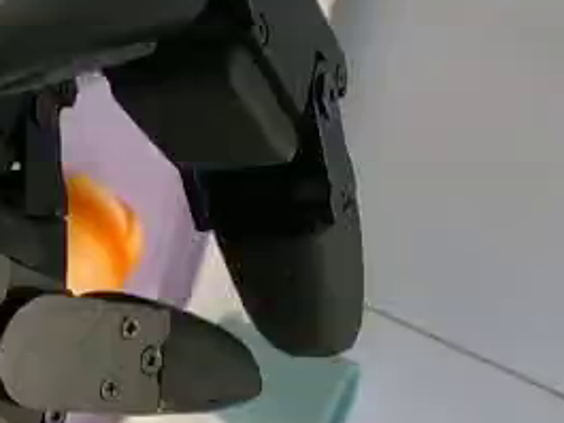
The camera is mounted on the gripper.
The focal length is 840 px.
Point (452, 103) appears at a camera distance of 22.3 inches.
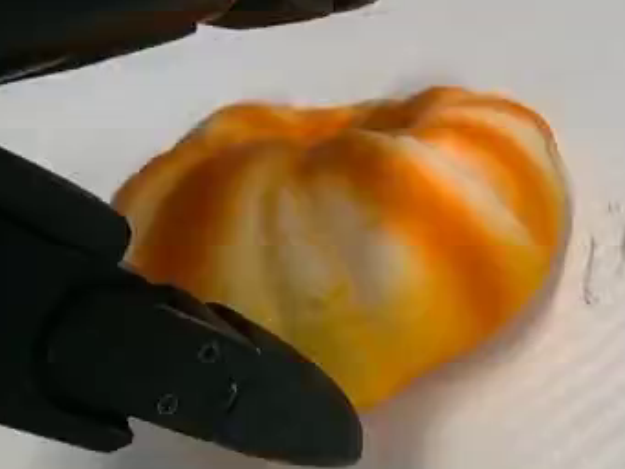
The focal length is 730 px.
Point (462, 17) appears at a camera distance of 9.5 inches.
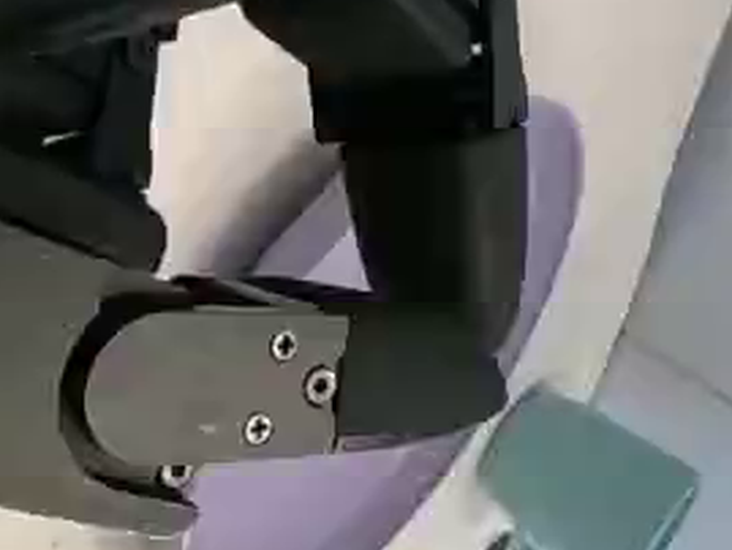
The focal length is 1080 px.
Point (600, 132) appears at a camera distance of 18.1 inches.
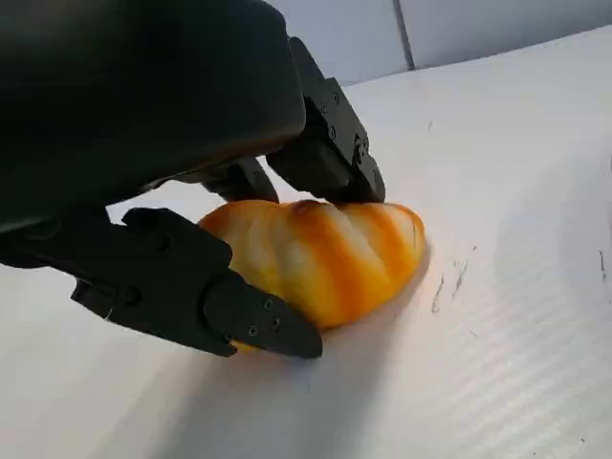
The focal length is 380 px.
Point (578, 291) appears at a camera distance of 4.6 inches.
